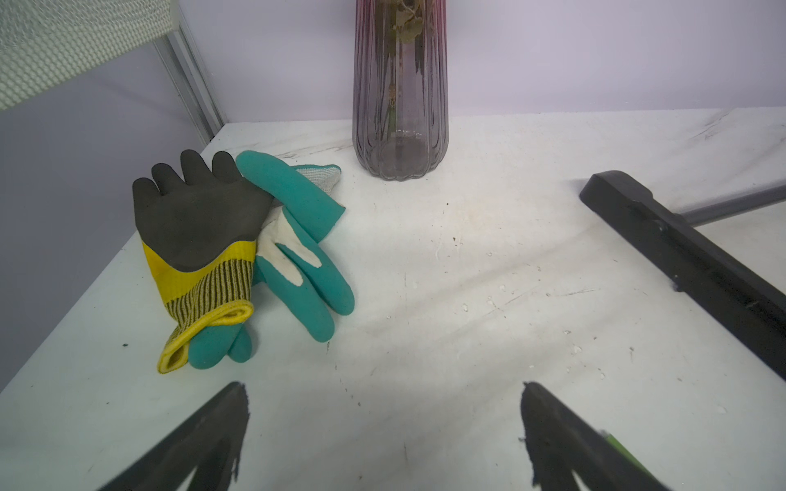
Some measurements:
Input: Sweeping your eyes across this photo in one direction, from which side, right or left, should you start so that the black-and-yellow work glove seen at column 195, row 220 is seen before the purple ribbed vase? Answer in JSON.
Output: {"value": "left"}
Input: If objects are stored in an array ordered by image column, with index 0 at the left, which gets the last index: the purple ribbed vase or the black-and-yellow work glove seen at column 195, row 220? Answer in JSON.
Output: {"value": "the purple ribbed vase"}
